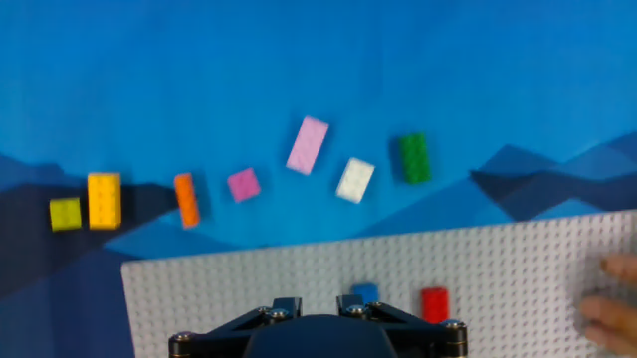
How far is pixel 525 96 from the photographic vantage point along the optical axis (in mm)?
305

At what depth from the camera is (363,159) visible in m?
0.31

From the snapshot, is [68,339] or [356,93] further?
[68,339]

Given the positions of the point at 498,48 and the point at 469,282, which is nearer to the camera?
the point at 498,48

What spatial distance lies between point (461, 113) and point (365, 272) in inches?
5.07

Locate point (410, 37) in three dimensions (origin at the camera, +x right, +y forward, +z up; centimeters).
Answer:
(5.8, 29.4, 9.7)

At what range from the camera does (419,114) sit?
303 millimetres

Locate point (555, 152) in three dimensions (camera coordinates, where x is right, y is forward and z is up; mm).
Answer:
(161, 312, 23)

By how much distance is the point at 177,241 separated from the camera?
312 millimetres

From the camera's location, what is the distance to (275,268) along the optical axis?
0.32 m

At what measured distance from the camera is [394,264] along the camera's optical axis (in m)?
0.32

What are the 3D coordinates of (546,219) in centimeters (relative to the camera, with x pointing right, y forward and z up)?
(15.9, 32.0, -2.4)

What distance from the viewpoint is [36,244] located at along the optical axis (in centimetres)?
30.7

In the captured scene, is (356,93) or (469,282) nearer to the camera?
(356,93)

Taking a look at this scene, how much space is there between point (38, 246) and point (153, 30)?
0.544ft

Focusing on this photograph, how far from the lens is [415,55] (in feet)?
0.97

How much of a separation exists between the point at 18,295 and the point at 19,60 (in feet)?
0.53

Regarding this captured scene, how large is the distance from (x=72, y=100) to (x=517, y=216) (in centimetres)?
31.0

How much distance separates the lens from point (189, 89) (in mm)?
294

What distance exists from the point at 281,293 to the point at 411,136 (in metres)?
0.14

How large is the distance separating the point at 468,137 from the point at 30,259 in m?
0.31
